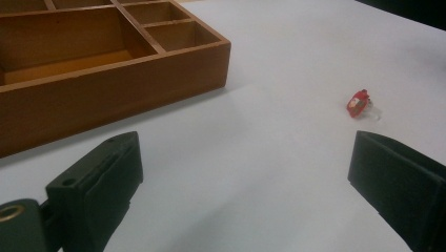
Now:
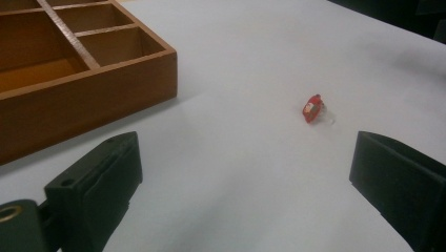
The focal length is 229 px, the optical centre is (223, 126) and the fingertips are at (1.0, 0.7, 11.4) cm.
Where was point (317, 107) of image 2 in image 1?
[363, 101]
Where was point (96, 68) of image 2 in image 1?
[163, 52]
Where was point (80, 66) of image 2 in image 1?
[144, 52]
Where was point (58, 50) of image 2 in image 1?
[121, 42]
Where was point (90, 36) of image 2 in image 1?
[155, 27]
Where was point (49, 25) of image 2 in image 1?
[117, 19]
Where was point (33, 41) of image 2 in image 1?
[102, 33]
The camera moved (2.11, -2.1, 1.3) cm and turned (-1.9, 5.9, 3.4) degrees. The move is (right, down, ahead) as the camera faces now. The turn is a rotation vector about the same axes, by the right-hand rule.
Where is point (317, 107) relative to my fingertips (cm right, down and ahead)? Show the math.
In image 1: (363, 101)
Lens distortion: small
With the camera's turn undone = (363, 101) rotated by (1.9, -5.9, -3.4) degrees = (331, 88)
Parallax in y = 88 − 107 = -19 px
Pixels from centre = 88 − 126 = -38 px
Depth = (focal length × move down − pixels from centre × move ahead) / parallax = (229 × (-2.1) − (-38) × 1.3) / (-19) = (-480.9 − (-49.4)) / (-19) = -431.5 / (-19) = 22.7 cm
Right of the camera = (x − centre x) × depth / focal length = (317 − 223) × 22.7 / 229 = 9.3 cm
Down from the camera = (y − centre y) × depth / focal length = (107 − 126) × 22.7 / 229 = -1.9 cm
From the fingertips = (right, down, depth) − fingertips = (9.3, -1.9, 22.7) − (1.0, 0.7, 11.4) = (8.3, -2.6, 11.3) cm
Between the fingers? no
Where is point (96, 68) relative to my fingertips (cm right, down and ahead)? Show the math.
In image 1: (163, 52)
Lens distortion: small
With the camera's turn undone = (163, 52) rotated by (1.9, -5.9, -3.4) degrees = (131, 45)
Parallax in x = 131 − 96 = 35 px
Pixels from centre = 131 − 223 = -92 px
Depth = (focal length × move right − pixels from centre × move ahead) / parallax = (229 × 2.11 − (-92) × 1.3) / 35 = (483.19 − (-119.6)) / 35 = 602.79 / 35 = 17.2 cm
Right of the camera = (x − centre x) × depth / focal length = (96 − 223) × 17.2 / 229 = -9.5 cm
Down from the camera = (y − centre y) × depth / focal length = (68 − 126) × 17.2 / 229 = -4.4 cm
From the fingertips = (right, down, depth) − fingertips = (-9.5, -4.4, 17.2) − (1.0, 0.7, 11.4) = (-10.5, -5.1, 5.8) cm
Between the fingers? no
